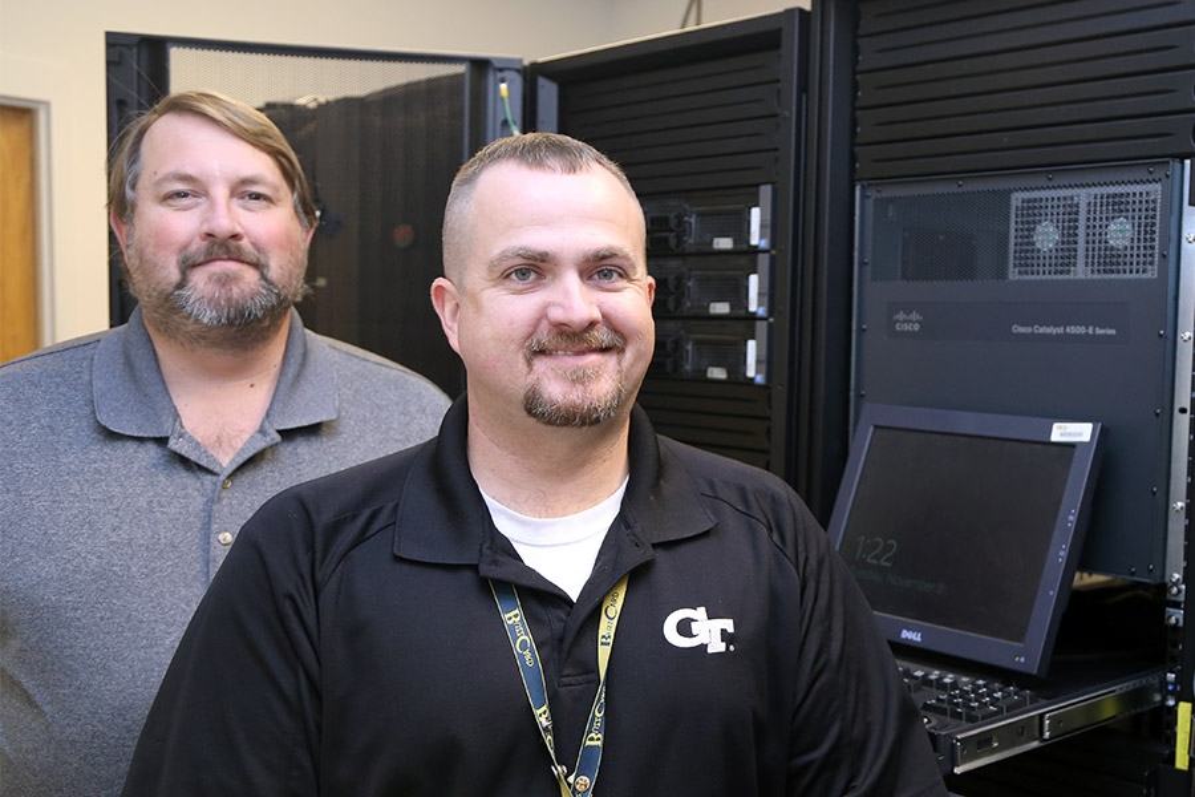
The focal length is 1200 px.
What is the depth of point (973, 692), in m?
1.591
